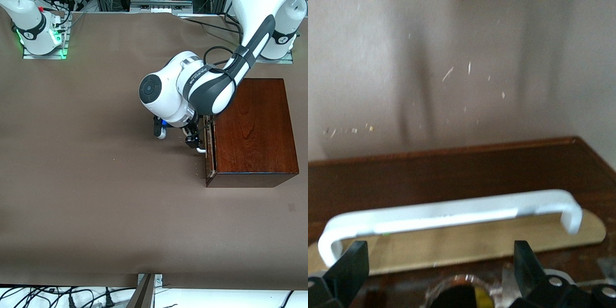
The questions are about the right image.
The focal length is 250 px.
the handle at column 449, row 214 depth from viewpoint: 6 inches
nearest pick (the point at column 566, row 59, the point at column 396, row 251): The point at column 396, row 251
measured depth of the point at column 395, row 23: 9 inches
depth to the point at column 475, row 173: 10 inches
spatial distance the point at column 338, row 206 to the handle at column 449, row 214: 5 inches
front-most of the point at column 516, row 255, the point at column 313, row 208: The point at column 516, row 255
viewer distance to the point at column 338, row 206: 9 inches
